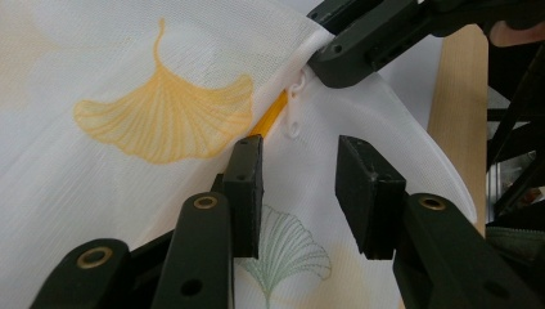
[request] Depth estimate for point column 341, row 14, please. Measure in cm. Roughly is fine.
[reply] 11
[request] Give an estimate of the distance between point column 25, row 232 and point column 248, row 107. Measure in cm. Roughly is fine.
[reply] 9
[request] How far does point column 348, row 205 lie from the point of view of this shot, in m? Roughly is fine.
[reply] 0.09
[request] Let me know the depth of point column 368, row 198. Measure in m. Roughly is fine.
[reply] 0.07
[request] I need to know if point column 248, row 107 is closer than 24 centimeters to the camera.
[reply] Yep
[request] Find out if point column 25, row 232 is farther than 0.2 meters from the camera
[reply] Nope
